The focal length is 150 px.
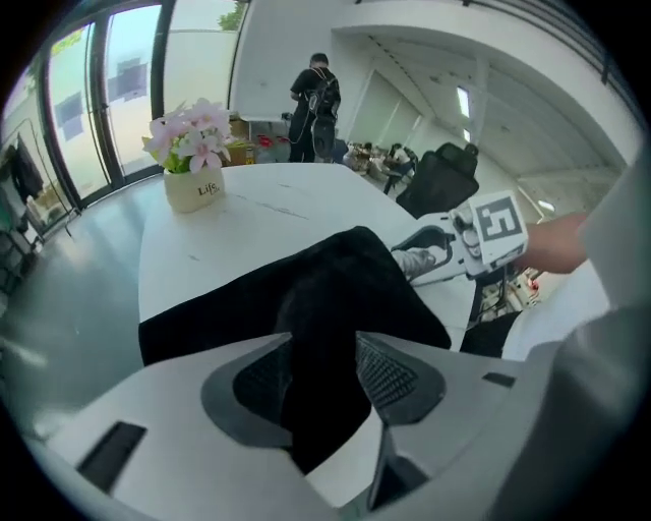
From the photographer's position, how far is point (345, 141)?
275.0 cm

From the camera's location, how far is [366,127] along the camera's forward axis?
298.8 cm

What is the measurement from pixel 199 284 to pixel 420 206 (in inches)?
57.13

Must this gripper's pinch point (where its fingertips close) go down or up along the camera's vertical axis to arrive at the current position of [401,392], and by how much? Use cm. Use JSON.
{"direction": "down", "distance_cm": 1.9}

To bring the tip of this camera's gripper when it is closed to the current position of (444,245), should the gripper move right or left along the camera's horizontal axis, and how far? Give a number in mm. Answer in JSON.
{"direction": "right", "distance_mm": 193}

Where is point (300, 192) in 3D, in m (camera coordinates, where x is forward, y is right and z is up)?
(0.376, -0.061, 0.165)

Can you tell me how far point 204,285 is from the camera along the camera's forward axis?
17.3 centimetres

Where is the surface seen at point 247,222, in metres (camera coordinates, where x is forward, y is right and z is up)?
(0.264, -0.142, 0.064)

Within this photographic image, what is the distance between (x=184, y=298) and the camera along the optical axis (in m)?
0.153

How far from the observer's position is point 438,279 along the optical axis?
192 millimetres

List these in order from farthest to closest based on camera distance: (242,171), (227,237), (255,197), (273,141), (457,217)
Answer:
(273,141) → (242,171) → (255,197) → (227,237) → (457,217)

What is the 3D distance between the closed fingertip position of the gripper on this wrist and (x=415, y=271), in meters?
0.175

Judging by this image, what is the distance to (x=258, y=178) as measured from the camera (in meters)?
0.373

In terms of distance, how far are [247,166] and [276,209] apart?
24.7cm

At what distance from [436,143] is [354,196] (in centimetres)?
560.1

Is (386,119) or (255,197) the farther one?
(386,119)

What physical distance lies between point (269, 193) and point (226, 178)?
5.49 inches

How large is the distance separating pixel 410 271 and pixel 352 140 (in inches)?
158.41

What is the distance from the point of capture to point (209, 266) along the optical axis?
191mm

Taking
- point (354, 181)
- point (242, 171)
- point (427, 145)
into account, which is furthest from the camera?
point (427, 145)

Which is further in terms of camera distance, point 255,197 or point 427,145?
point 427,145

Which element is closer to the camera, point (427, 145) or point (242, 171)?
point (242, 171)

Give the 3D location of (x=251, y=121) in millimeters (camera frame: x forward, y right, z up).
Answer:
(1336, -842, 1571)

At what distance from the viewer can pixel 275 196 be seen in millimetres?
335

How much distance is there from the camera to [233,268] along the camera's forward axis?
20.1 cm

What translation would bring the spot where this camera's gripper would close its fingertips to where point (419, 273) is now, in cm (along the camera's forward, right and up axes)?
(10.5, 13.9, 2.8)

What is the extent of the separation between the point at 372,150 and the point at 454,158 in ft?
11.893
